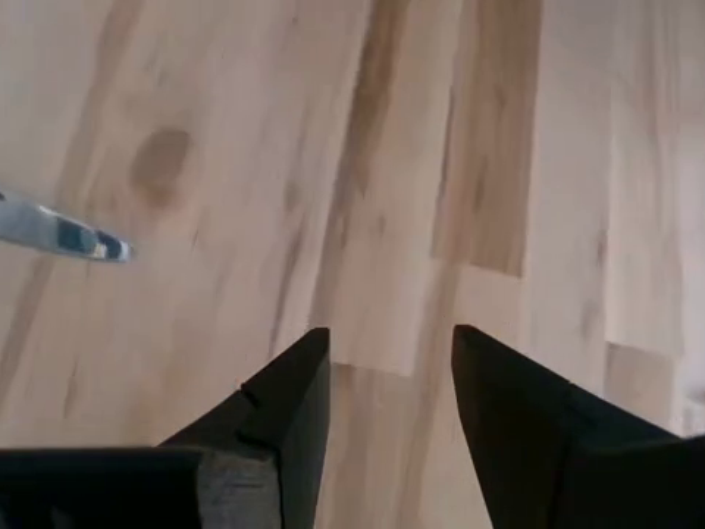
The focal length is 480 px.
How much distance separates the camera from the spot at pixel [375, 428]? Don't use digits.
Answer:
One hundred seventy-seven millimetres
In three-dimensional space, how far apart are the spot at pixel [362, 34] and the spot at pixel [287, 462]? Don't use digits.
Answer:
One hundred ninety-eight millimetres
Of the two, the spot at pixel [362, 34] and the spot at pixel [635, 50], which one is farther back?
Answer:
The spot at pixel [635, 50]
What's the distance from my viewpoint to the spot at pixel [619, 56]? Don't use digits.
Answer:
Two hundred fifty-two millimetres
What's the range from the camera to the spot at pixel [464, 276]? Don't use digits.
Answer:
Two hundred millimetres
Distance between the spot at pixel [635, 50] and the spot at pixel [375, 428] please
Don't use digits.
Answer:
Two hundred forty-one millimetres
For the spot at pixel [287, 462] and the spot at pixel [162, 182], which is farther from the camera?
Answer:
The spot at pixel [162, 182]
